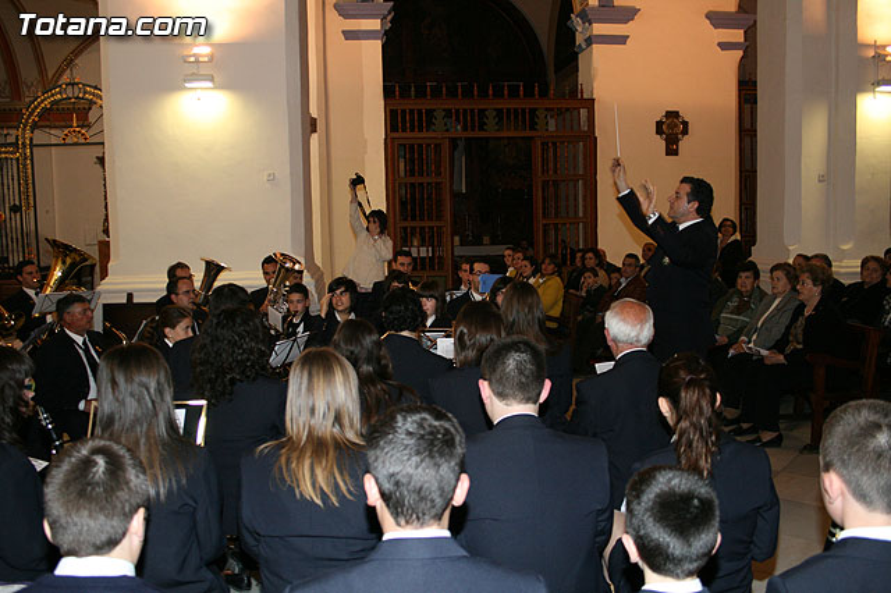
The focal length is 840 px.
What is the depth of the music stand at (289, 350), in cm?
512.9
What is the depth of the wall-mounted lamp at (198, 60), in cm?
747.3
